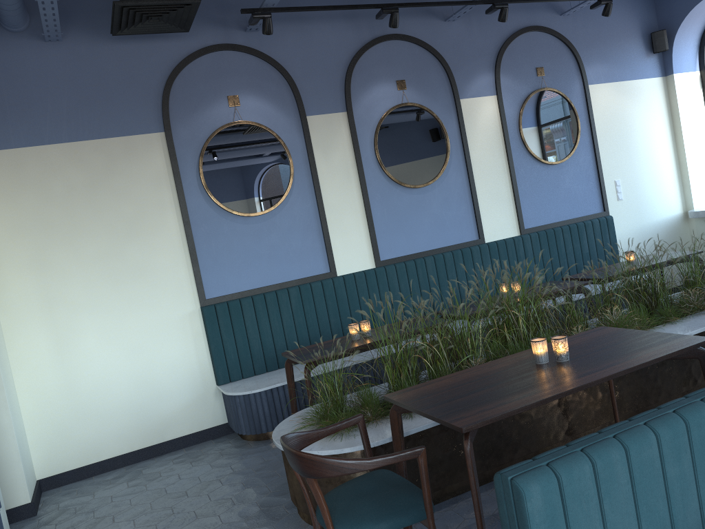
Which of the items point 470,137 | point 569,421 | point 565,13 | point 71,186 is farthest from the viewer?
point 565,13

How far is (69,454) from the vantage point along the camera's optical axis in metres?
4.89

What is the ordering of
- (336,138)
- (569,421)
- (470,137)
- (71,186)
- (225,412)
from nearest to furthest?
(569,421) → (71,186) → (225,412) → (336,138) → (470,137)

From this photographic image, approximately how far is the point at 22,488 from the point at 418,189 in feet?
13.9

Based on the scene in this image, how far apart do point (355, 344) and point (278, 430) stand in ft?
3.10

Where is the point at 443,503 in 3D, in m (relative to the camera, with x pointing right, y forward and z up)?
(0.50, 3.38, -1.32)

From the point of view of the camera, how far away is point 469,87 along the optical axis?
6430mm

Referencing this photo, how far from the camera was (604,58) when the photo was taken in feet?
23.6

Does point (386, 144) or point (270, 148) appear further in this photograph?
point (386, 144)

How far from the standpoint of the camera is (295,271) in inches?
222

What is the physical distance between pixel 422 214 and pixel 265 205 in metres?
1.63

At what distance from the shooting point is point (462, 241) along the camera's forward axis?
20.9ft

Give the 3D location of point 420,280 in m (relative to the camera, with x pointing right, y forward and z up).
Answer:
(0.68, 6.08, -0.16)

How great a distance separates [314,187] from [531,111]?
2.72 metres

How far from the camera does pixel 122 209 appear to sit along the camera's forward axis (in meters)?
5.07

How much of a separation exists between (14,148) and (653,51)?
7050 millimetres

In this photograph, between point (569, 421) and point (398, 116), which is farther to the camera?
point (398, 116)

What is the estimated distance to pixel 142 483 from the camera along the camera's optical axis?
4560mm

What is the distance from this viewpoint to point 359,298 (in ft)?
19.1

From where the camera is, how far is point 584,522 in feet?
4.81

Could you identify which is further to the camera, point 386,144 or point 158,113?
point 386,144

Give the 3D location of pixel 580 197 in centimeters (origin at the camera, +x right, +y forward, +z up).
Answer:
(262, 701, 77)

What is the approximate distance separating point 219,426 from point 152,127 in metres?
2.63
